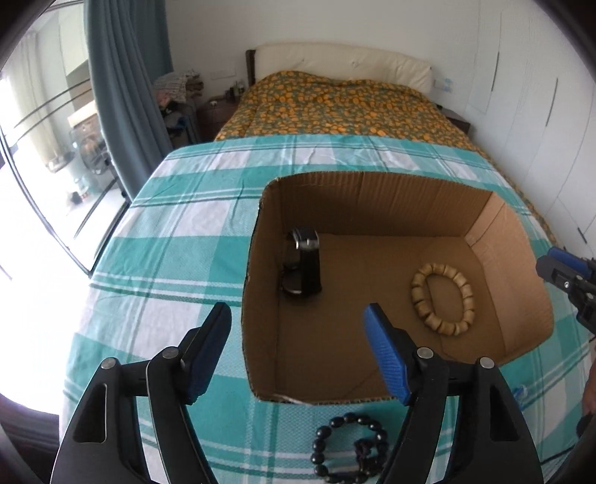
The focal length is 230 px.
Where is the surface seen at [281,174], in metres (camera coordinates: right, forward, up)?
(-0.029, 0.384, 0.116)

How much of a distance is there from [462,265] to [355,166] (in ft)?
0.832

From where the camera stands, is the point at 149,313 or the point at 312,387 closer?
the point at 312,387

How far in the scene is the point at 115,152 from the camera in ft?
3.547

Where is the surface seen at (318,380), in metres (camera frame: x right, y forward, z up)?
(0.019, 0.177, -0.122)

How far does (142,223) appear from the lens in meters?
0.321

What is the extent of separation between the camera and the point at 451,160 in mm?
448

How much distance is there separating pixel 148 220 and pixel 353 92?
1819 mm

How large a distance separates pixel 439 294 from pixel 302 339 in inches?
6.35

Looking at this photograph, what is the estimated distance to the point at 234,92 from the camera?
186.2 centimetres

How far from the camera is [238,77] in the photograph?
175.9 cm

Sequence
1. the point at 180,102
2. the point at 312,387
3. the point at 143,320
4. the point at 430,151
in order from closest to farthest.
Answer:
1. the point at 312,387
2. the point at 143,320
3. the point at 430,151
4. the point at 180,102

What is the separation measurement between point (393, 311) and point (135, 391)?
9.00 inches

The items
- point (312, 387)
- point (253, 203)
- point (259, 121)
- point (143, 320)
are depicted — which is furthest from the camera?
point (259, 121)

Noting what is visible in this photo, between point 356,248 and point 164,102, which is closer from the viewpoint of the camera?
point 356,248

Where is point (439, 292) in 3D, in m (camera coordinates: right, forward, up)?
(0.163, 0.224, -0.057)

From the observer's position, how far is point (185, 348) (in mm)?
72

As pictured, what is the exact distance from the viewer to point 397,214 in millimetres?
259

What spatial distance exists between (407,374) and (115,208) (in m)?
2.090

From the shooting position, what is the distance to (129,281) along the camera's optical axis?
0.249m

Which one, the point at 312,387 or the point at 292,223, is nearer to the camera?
the point at 312,387

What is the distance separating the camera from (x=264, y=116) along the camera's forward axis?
1.373 m

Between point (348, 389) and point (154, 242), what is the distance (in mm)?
311
